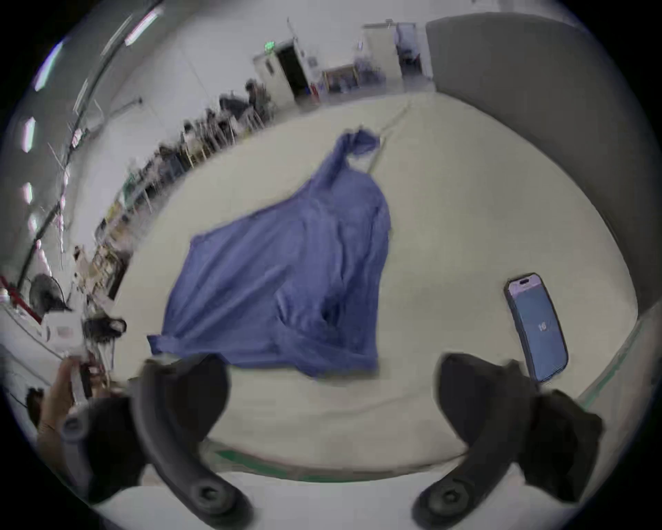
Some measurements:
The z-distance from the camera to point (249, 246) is 41.4 cm.
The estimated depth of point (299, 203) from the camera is 44.0 cm.
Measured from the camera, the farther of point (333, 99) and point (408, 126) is point (333, 99).
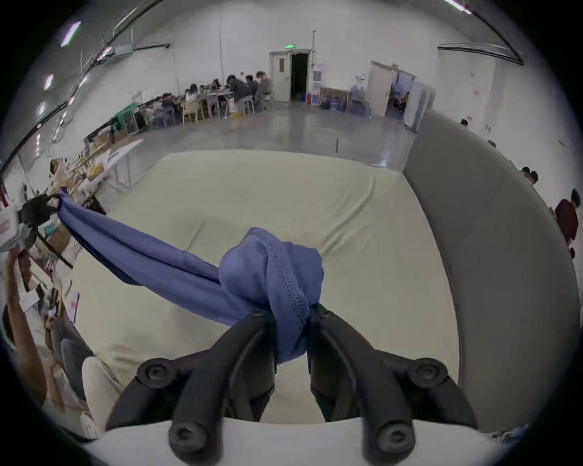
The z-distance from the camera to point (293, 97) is 558.7 cm.
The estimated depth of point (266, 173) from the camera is 92.6 cm.
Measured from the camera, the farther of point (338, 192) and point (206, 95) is point (206, 95).
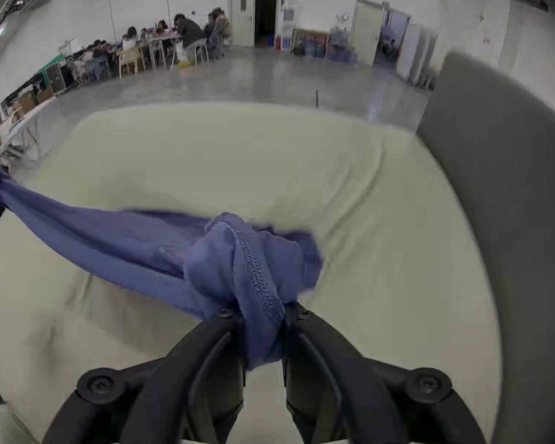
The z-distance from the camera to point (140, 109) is 83.7 cm.
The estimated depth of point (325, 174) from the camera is 58.0 cm.
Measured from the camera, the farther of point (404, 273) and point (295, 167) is point (295, 167).
